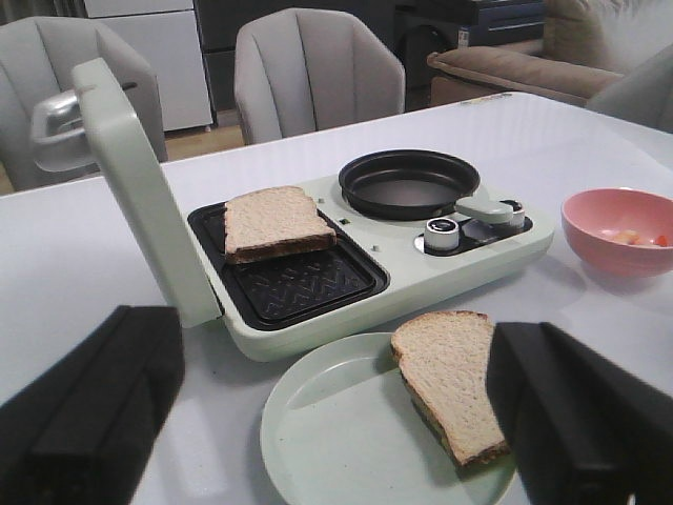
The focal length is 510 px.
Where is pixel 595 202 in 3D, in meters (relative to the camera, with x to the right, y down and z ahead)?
(0.295, -0.030, 0.594)

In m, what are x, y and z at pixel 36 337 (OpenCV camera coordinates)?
(-0.296, 0.106, 0.511)

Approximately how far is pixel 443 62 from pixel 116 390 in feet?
6.531

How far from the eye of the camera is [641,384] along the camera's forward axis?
7.7cm

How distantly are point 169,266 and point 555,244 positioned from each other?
17.95 inches

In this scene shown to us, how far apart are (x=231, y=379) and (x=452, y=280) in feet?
0.709

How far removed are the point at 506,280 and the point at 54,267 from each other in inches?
20.57

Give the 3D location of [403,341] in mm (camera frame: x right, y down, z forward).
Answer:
(54, 93, 426)

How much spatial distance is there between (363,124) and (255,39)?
519mm

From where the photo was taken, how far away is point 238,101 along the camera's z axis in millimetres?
1301

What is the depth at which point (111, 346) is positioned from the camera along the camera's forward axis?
0.090 metres

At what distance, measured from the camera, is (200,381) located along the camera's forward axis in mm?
444

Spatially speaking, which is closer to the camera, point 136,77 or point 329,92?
point 329,92

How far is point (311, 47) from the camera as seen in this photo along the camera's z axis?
4.713 ft

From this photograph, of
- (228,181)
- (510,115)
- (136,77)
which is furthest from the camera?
(136,77)

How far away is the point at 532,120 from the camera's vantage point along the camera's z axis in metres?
1.001

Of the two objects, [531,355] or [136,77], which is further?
[136,77]

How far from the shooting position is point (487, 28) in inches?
82.17

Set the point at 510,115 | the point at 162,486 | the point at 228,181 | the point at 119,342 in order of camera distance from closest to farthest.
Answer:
the point at 119,342 → the point at 162,486 → the point at 228,181 → the point at 510,115

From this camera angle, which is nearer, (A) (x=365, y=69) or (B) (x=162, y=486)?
(B) (x=162, y=486)

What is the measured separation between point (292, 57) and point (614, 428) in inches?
56.83

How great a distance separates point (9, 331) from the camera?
52.0 cm

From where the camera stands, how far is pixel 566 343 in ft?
0.299
